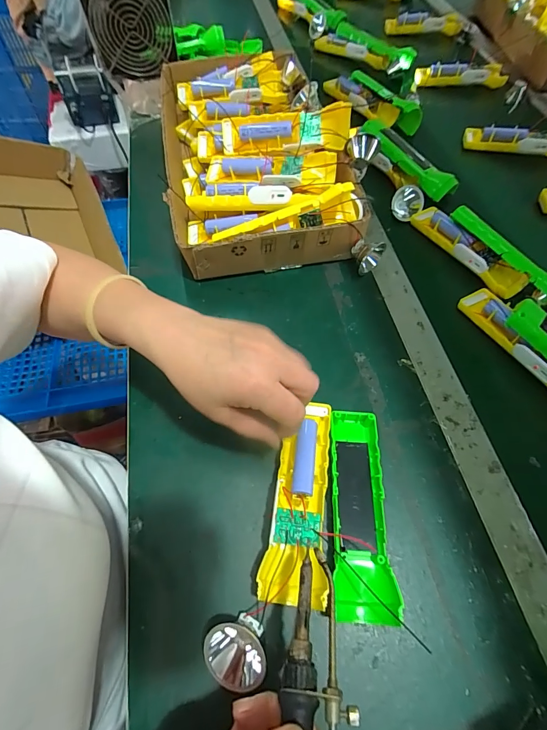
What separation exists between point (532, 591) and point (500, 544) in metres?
0.037

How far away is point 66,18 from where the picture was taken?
0.840 m

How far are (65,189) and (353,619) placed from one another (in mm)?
930

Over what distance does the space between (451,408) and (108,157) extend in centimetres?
101.4

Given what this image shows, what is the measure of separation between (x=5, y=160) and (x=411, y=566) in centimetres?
96.8

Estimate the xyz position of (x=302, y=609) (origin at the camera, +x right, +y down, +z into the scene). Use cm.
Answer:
(1.8, 15.5, 22.4)

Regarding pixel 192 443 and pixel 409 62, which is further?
pixel 409 62

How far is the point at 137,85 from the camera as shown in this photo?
58.0 centimetres

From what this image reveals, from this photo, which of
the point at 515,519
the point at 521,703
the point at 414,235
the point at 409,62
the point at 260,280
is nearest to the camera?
the point at 521,703

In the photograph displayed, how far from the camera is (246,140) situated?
45.3 centimetres

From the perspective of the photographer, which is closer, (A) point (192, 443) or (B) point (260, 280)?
(A) point (192, 443)

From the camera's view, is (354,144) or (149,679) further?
(354,144)

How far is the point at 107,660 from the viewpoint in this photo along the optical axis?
10.90 inches

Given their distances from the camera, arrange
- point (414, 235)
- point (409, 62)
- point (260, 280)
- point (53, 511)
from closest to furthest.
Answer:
point (53, 511), point (260, 280), point (414, 235), point (409, 62)

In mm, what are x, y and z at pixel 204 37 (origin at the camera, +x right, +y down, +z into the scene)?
(-130, -613, 666)

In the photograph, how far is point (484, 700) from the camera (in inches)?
9.83

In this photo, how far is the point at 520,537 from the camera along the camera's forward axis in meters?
0.300

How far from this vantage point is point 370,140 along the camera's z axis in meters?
0.427

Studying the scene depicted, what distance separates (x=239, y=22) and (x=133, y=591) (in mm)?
1216

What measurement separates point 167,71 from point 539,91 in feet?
2.231

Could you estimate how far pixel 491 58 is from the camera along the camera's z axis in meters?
0.696

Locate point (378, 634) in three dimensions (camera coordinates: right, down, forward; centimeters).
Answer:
(7.9, 20.3, 26.7)

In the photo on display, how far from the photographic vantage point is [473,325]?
41.8 centimetres
